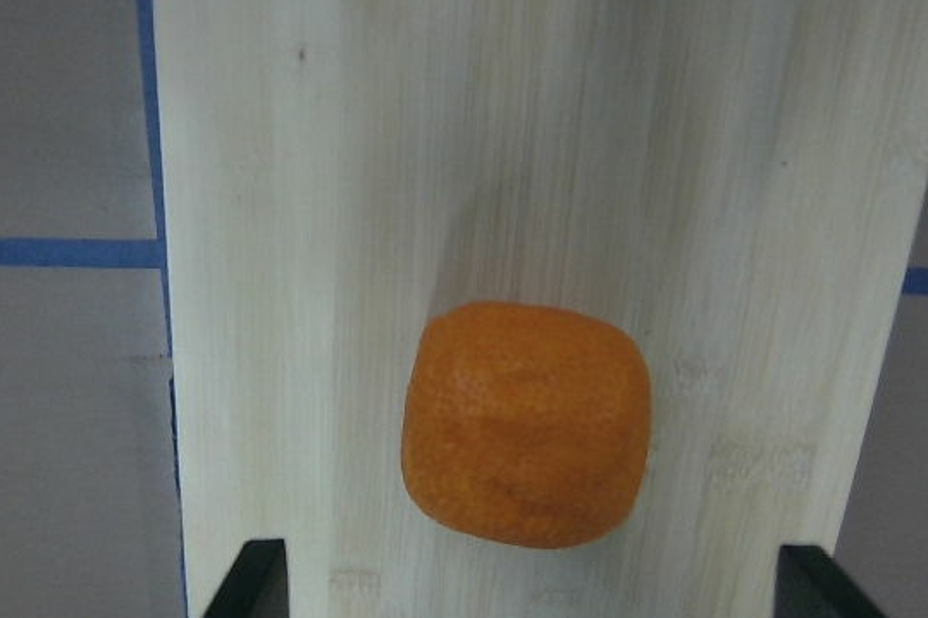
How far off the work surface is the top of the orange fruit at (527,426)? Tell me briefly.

Its top is 7.9cm up.

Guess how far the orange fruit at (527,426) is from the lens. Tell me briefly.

I'd estimate 19.9cm.

